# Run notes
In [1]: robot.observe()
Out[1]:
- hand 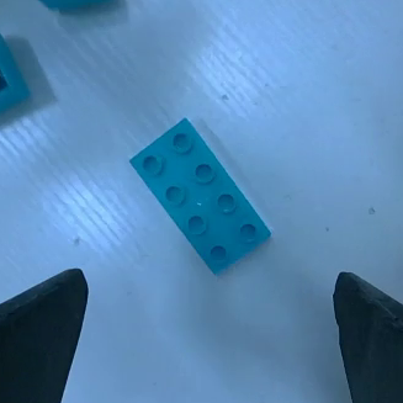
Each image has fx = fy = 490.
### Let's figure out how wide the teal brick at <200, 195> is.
~3.0 cm

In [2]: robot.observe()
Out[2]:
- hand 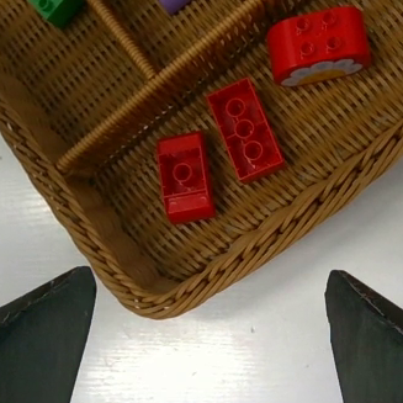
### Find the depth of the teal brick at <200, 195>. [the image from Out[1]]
~21.0 cm

